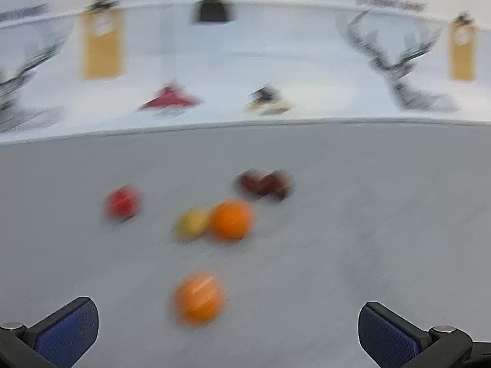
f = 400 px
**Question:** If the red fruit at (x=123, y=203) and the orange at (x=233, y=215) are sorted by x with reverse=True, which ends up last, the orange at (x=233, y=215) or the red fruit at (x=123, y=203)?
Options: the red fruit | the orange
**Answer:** the red fruit

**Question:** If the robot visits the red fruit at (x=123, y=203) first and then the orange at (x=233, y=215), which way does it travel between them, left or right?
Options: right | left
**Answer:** right

